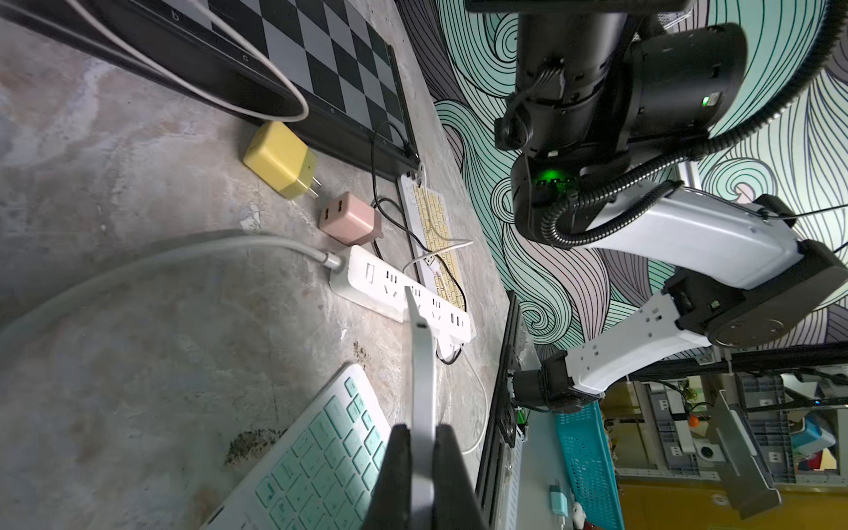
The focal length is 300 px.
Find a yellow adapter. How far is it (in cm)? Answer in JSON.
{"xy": [281, 159], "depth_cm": 22.5}
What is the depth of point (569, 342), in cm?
85.0
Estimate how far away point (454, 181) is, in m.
0.644
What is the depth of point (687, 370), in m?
0.689
